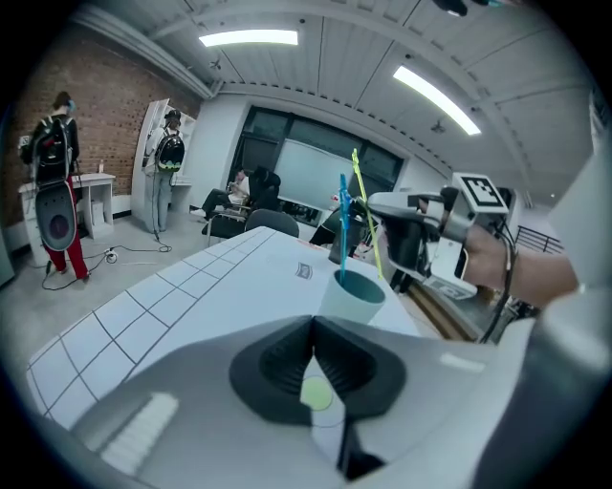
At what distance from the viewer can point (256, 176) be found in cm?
224.2

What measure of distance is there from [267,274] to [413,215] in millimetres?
322

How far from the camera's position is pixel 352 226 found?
505 millimetres

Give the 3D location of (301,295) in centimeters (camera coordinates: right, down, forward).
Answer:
(-1.8, 11.8, 31.4)

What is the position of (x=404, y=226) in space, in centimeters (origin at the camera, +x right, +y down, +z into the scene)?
(13.3, -2.4, 18.3)

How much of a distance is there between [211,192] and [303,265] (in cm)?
272.0

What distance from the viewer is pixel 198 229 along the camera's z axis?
2.144m

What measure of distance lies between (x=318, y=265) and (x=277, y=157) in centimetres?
310.0

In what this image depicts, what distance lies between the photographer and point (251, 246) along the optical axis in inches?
17.63

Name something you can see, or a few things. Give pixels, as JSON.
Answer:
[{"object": "blue star stick", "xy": [343, 221]}, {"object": "cup", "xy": [352, 294]}]

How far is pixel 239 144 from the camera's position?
8.683ft

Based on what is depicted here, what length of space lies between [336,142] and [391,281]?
3.165 metres

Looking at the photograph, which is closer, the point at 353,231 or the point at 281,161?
the point at 353,231

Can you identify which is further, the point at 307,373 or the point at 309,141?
the point at 309,141

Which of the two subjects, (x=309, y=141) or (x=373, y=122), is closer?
(x=373, y=122)

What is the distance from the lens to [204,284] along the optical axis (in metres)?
0.236

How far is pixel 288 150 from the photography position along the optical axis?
2800mm

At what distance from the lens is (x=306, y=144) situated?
2762 millimetres
